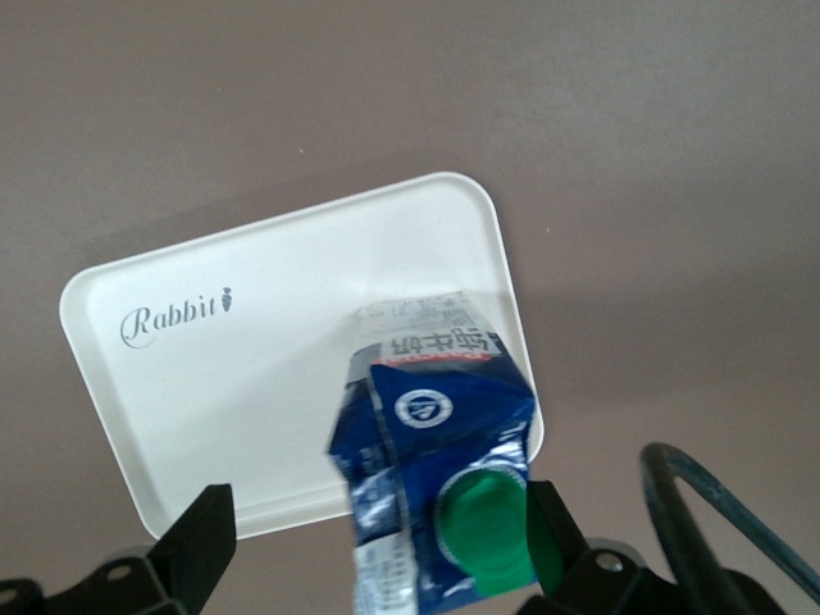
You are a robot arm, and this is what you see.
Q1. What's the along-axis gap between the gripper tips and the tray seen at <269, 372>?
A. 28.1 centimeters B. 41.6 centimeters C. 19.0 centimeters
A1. C

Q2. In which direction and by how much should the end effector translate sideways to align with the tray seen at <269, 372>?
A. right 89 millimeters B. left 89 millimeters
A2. B

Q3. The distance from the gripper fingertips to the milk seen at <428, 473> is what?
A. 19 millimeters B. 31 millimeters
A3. A

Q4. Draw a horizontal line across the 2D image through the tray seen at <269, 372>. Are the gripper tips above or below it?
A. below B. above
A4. A

